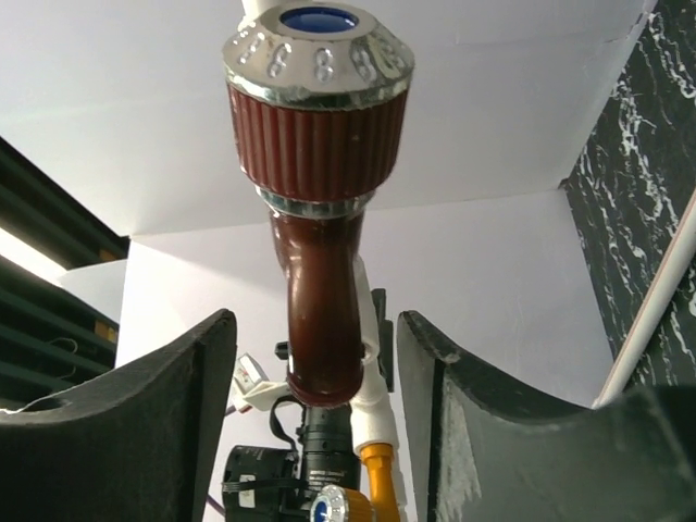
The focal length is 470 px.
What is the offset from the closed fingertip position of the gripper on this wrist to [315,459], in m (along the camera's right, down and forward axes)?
(-0.018, 0.157, 0.265)

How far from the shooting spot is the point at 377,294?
0.472m

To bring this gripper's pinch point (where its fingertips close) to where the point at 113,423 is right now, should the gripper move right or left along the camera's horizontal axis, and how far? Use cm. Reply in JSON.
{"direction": "left", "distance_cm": 2.4}

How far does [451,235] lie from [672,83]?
477 millimetres

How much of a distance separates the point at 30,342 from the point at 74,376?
0.411 meters

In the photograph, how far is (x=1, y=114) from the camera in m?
0.707

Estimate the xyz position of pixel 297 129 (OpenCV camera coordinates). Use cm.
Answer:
(-0.9, -2.4, 8.6)

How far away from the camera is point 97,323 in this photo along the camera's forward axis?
9.013ft

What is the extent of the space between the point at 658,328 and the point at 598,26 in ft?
1.326

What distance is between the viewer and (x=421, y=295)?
36.67 inches

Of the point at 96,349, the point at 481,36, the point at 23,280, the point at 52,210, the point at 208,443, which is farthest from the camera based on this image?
the point at 96,349

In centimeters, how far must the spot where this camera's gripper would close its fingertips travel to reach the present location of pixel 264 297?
84.4

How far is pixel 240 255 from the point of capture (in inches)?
40.10

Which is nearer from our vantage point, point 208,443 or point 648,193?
point 208,443

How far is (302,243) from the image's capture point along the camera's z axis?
0.356 ft

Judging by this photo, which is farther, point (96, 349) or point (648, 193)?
point (96, 349)

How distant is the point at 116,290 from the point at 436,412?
50.20 inches

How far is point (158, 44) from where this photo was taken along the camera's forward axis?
1.983ft

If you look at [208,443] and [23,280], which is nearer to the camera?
[208,443]

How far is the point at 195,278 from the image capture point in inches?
39.91

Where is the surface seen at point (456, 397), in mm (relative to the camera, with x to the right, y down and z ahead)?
(18, 23, 80)

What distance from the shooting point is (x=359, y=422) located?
387 mm

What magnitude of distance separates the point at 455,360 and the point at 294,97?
0.062 meters

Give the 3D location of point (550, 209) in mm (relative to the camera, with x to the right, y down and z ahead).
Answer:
(415, -105, 970)

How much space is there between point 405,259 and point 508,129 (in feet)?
1.027

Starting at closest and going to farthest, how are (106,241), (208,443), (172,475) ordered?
(172,475) < (208,443) < (106,241)

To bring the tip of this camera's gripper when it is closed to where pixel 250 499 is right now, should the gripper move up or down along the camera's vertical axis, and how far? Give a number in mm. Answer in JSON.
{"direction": "down", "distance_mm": 191}
